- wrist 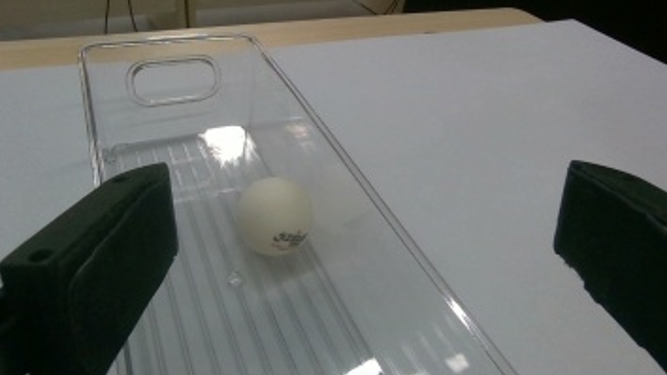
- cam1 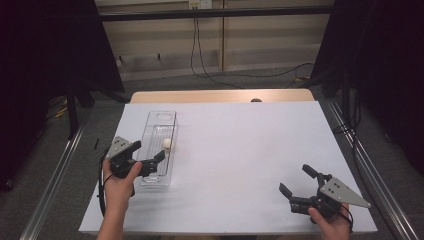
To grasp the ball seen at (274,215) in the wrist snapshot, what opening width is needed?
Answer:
Maybe 38 mm.
